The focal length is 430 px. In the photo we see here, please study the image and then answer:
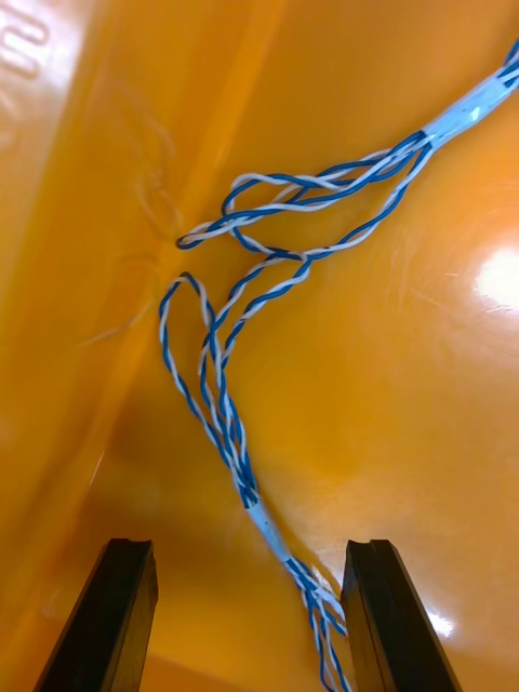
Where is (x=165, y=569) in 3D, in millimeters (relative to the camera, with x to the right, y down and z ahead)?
(-26, 68, 129)

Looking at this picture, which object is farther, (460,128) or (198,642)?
(198,642)

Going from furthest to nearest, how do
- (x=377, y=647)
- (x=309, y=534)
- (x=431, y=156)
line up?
1. (x=309, y=534)
2. (x=431, y=156)
3. (x=377, y=647)

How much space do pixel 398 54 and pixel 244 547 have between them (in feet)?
0.435

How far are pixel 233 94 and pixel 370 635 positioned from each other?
0.372 ft

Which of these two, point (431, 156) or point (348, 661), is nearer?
point (431, 156)

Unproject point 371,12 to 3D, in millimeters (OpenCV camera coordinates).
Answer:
(26, -71, 90)

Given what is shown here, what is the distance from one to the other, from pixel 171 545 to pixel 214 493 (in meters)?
0.022

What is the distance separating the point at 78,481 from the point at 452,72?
13.6 cm

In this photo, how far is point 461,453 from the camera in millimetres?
116

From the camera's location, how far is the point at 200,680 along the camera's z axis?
0.451 ft

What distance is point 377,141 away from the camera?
96mm

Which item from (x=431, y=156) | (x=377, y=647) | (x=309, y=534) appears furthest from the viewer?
(x=309, y=534)

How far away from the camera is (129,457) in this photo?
0.119 metres

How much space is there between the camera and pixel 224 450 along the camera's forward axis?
4.46 inches

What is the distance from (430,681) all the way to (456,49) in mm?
122

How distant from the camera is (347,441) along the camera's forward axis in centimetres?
11.6

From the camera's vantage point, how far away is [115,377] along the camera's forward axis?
0.109 metres

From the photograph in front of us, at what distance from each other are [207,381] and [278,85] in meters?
0.071

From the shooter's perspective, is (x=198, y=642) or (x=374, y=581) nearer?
(x=374, y=581)

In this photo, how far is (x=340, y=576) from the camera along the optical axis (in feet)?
0.418

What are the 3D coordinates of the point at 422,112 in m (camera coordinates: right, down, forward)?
(0.039, -0.052, 0.095)

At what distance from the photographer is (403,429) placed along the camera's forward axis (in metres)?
0.115
